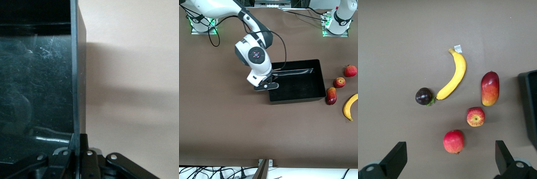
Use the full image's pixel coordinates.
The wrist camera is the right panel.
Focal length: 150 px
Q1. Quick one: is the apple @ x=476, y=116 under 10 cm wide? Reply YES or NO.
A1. YES

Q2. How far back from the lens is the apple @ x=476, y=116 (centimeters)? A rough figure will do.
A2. 51

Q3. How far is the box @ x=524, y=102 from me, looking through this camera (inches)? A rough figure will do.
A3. 21

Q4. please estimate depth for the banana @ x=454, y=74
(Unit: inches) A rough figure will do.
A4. 22

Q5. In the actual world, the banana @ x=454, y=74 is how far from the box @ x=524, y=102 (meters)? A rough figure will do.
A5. 0.27

